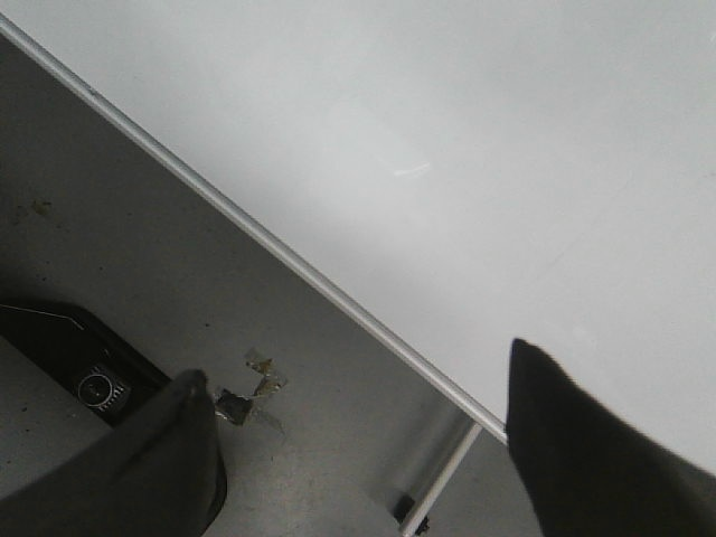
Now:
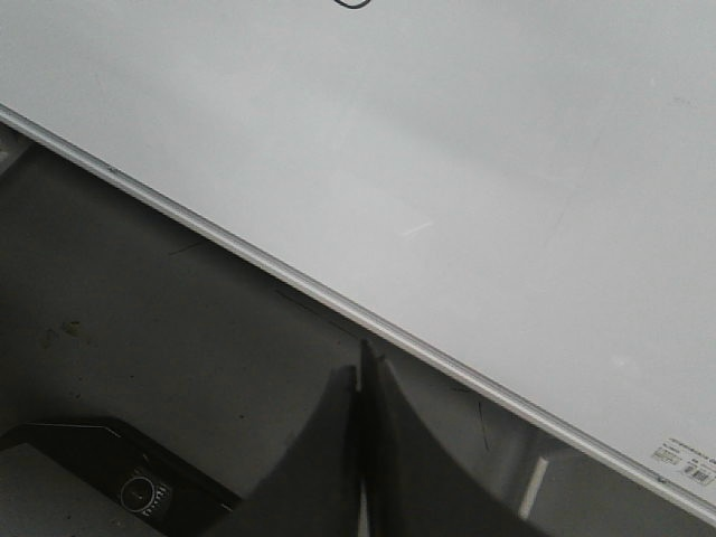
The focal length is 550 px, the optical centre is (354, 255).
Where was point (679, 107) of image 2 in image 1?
[712, 184]
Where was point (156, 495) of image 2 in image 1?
[113, 393]
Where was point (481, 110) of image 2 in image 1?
[503, 132]
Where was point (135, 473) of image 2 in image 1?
[95, 370]
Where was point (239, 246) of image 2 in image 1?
[222, 203]
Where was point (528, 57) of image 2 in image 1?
[567, 91]
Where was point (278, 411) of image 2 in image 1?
[243, 325]
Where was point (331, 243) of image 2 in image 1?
[319, 222]
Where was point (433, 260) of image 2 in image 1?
[420, 263]
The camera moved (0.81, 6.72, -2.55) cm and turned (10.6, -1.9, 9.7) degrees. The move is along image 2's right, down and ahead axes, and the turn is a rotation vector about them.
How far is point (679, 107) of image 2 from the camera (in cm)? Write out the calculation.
Same point in image 1: (712, 184)
Lens distortion: small
With the camera's turn undone = (712, 184) rotated by (-10.6, 1.9, -9.7) degrees = (723, 224)
Disparity in y = 224 - 107 = 117 px
Pixels from centre = 224 - 255 = -31 px
Depth = (focal length * move down - pixels from centre * move ahead) / disparity = (550 * 6.72 - (-31) * (-2.55)) / 117 = (3696 - 79.05) / 117 = 3616.95 / 117 = 30.9 cm
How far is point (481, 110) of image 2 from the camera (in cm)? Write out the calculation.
Same point in image 1: (503, 132)
Lens distortion: small
With the camera's turn undone = (503, 132) rotated by (-10.6, 1.9, -9.7) degrees = (504, 210)
Disparity in y = 210 - 110 = 100 px
Pixels from centre = 210 - 255 = -45 px
Depth = (focal length * move down - pixels from centre * move ahead) / disparity = (550 * 6.72 - (-45) * (-2.55)) / 100 = (3696 - 114.75) / 100 = 3581.25 / 100 = 35.8 cm
